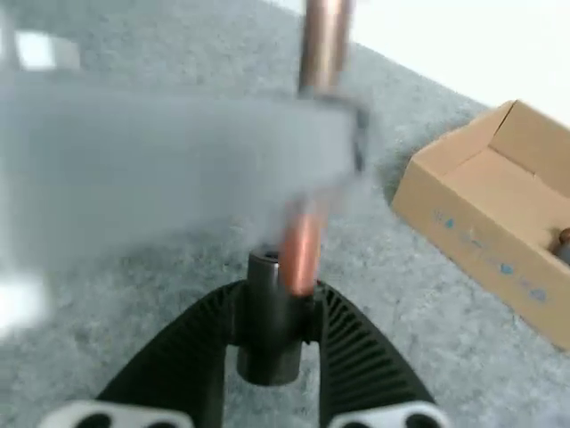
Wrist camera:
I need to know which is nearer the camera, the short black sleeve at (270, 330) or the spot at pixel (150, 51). the short black sleeve at (270, 330)
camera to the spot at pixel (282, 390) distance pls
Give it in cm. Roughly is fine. 20 cm
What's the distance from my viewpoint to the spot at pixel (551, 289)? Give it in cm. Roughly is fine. 23 cm
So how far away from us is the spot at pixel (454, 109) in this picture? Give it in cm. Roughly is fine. 42 cm
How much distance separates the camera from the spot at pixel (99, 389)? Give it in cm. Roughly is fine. 19 cm
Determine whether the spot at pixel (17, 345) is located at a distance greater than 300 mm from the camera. no
